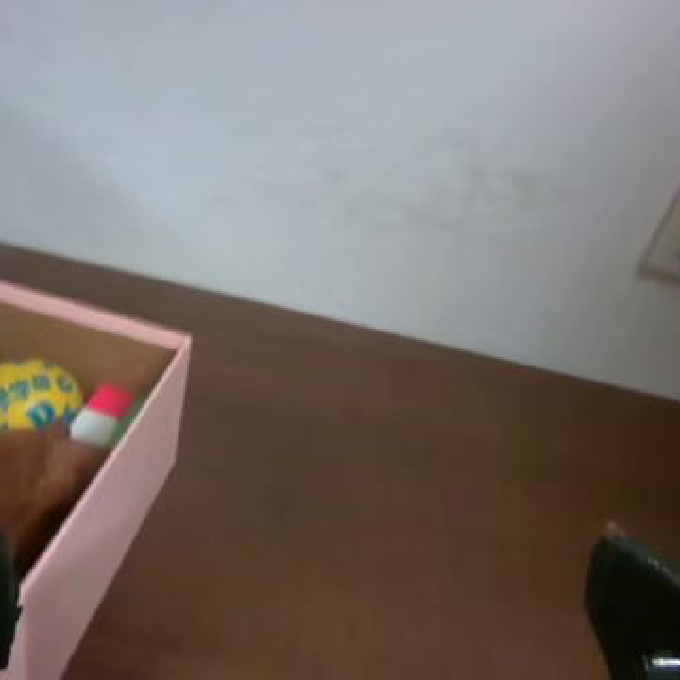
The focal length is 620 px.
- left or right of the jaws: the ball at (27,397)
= left
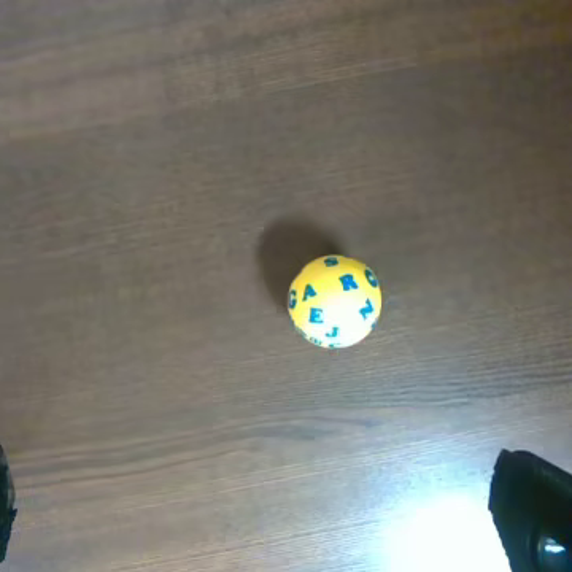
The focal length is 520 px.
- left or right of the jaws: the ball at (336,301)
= right
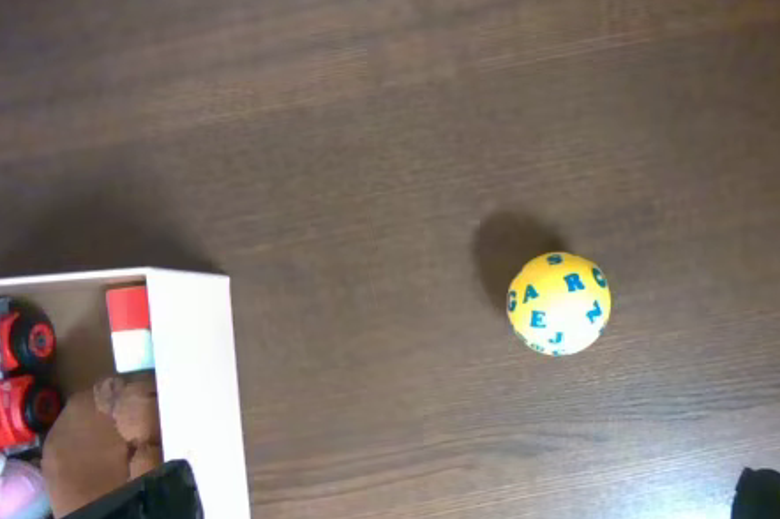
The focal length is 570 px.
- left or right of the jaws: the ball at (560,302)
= right
